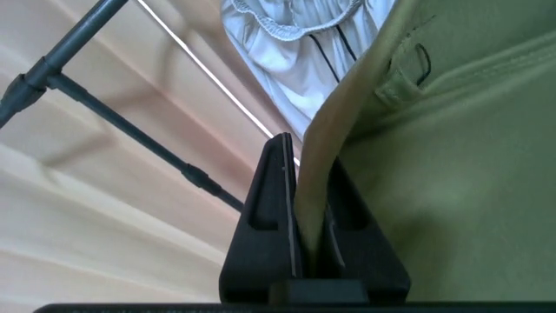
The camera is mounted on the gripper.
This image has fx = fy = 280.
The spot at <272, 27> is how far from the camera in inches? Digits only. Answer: 18.6
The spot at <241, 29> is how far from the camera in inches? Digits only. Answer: 22.1
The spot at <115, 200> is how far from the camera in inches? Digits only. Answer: 27.1
